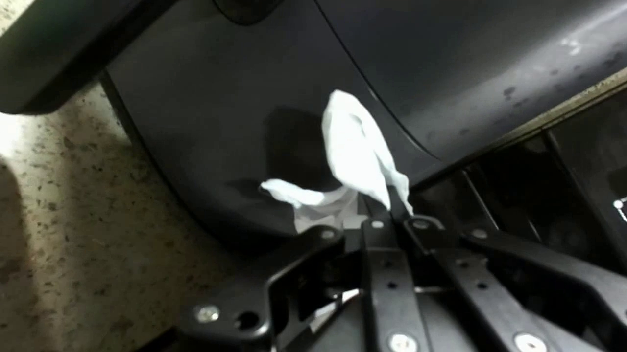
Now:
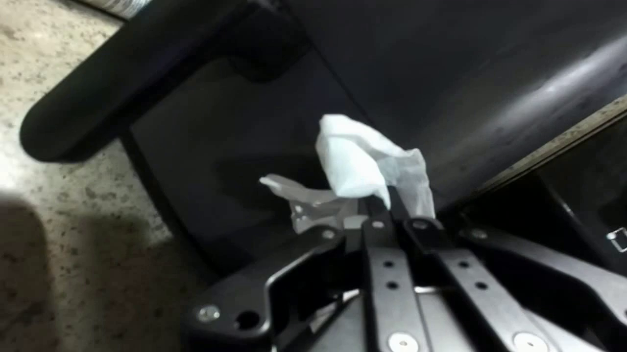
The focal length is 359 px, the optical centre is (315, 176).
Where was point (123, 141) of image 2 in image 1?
[103, 85]
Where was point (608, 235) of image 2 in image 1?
[615, 203]
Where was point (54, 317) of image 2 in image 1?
[32, 274]
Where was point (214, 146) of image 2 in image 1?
[195, 98]
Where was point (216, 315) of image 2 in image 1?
on the gripper
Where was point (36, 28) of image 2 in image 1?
out of view
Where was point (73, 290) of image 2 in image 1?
[52, 246]
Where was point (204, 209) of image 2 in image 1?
[188, 165]
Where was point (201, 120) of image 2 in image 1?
[179, 68]
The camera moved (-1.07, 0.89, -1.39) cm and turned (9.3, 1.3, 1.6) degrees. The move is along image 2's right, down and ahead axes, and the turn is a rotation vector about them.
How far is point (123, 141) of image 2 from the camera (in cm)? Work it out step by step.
Match in image 1: (103, 85)
Lens distortion: small
Corrected for the turn = (103, 85) rotated by (-9.3, -1.3, -1.6) degrees = (96, 150)
Disparity in x = 96 - 123 = -27 px
Pixels from centre = 96 - 315 = -219 px
Depth = (focal length × move right - pixels from centre × move ahead) / disparity = (359 × (-1.07) - (-219) × (-1.39)) / (-27) = (-384.13 - 304.41) / (-27) = -688.54 / (-27) = 25.5 cm
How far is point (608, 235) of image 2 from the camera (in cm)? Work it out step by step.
Match in image 1: (615, 203)
Lens distortion: small
Corrected for the turn = (615, 203) rotated by (-9.3, -1.3, -1.6) degrees = (610, 253)
Disparity in y = 253 - 235 = 18 px
Pixels from centre = 253 - 176 = 77 px
Depth = (focal length × move down - pixels from centre × move ahead) / disparity = (359 × 0.89 - 77 × (-1.39)) / 18 = (319.51 - (-107.03)) / 18 = 426.54 / 18 = 23.7 cm
